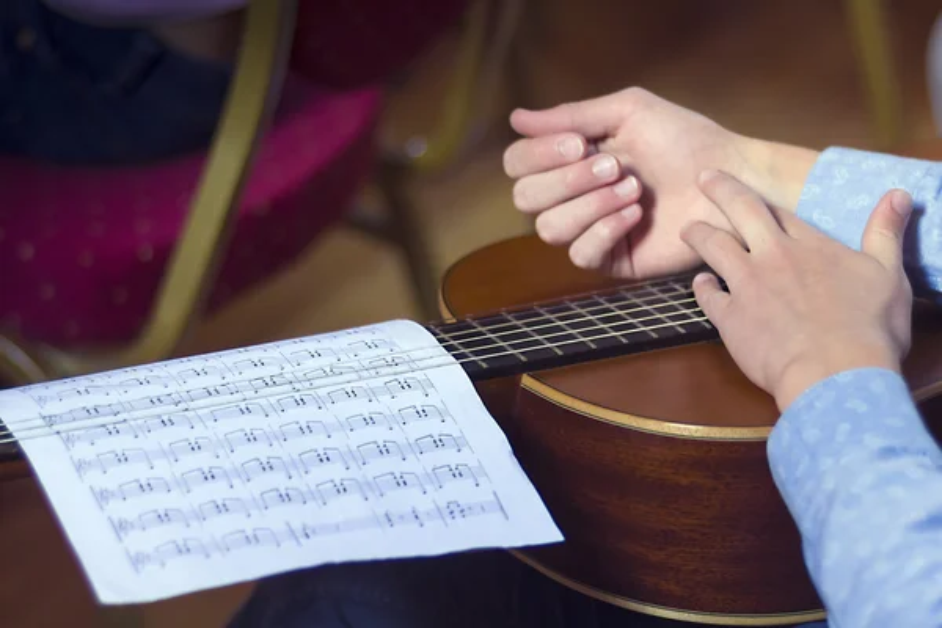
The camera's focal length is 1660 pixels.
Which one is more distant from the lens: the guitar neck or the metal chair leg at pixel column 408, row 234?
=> The metal chair leg
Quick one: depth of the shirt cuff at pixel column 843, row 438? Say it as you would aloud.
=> Eight hundred nine millimetres
